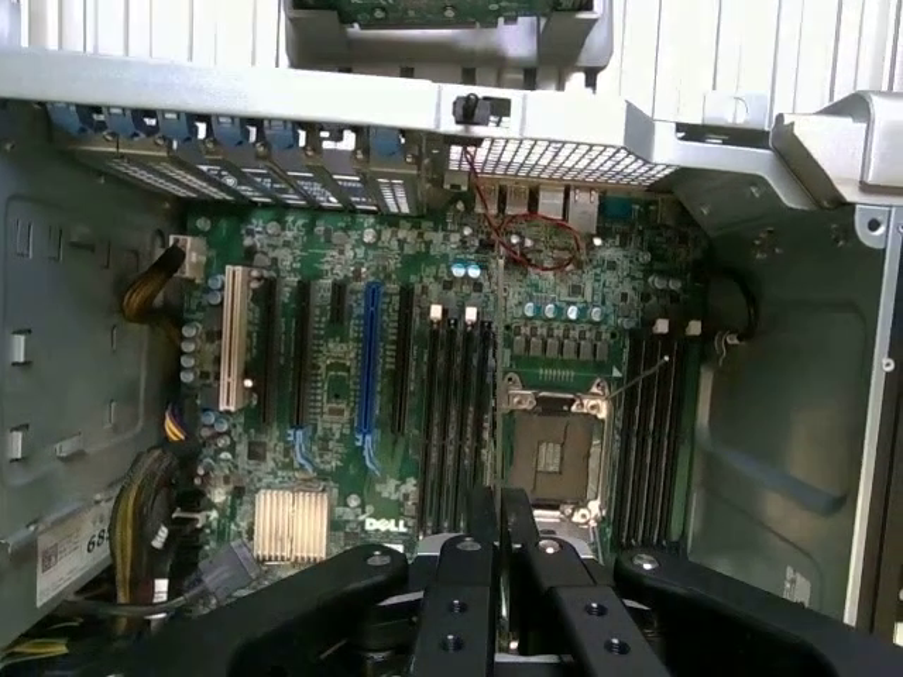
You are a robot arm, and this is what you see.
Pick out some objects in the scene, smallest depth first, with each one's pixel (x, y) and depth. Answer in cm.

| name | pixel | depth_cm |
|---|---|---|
| black cable bundle | [88, 607] | 26.4 |
| black cable bundle | [146, 502] | 26.5 |
| metal computer case | [789, 422] | 26.7 |
| black cable bundle | [137, 302] | 27.1 |
| black cable bundle | [734, 275] | 31.4 |
| blue expansion slot | [373, 292] | 33.3 |
| red wire | [498, 230] | 33.5 |
| green motherboard | [350, 380] | 34.2 |
| black RAM module | [428, 470] | 34.3 |

